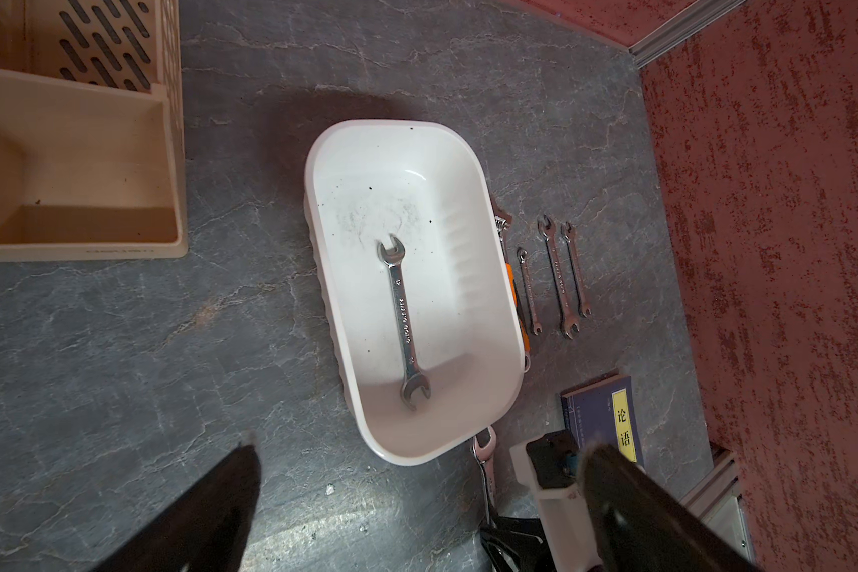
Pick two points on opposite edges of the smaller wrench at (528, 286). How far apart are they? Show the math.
Actual span: about 10.3 cm
Endpoints: (521, 247), (537, 334)
Span in the image = sqrt((537 - 521)^2 + (334 - 247)^2) = 88 px
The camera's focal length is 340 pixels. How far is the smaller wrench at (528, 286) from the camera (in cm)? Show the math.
Distance = focal length * actual span / span in the image = 340 * 10.3 / 88 = 39.8 cm
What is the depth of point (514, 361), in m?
0.312
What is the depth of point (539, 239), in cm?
44.2
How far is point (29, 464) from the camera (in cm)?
19.6
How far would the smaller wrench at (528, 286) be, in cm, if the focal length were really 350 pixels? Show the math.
Distance = focal length * actual span / span in the image = 350 * 10.3 / 88 = 41.0 cm
